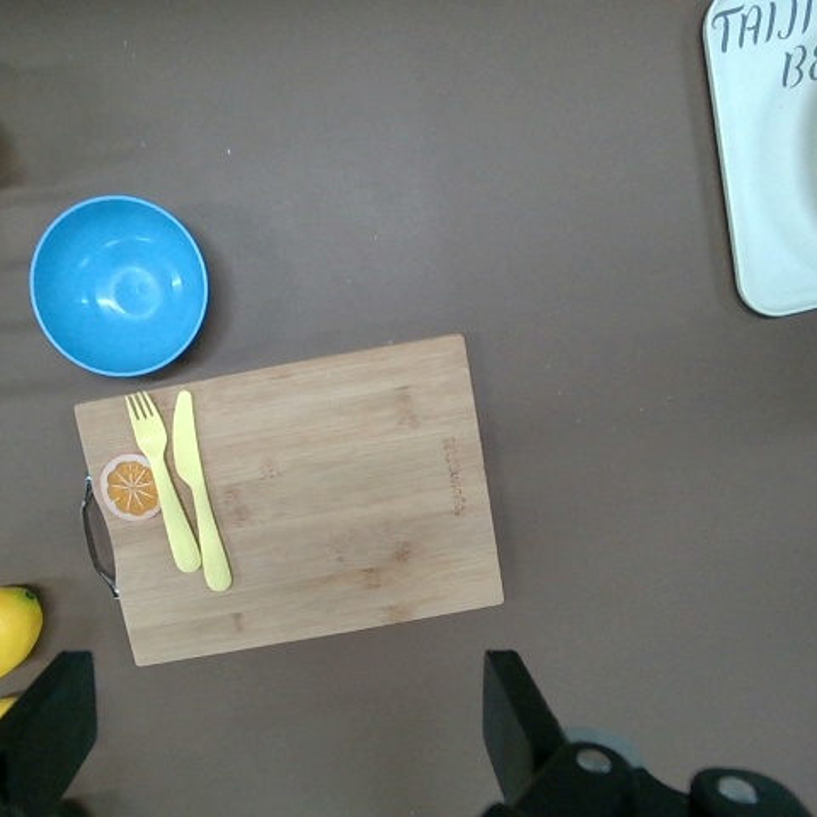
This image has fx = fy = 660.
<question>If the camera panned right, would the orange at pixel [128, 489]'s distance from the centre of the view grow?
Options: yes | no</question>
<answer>yes</answer>
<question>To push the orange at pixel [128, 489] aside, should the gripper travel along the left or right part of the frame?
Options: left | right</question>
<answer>left</answer>
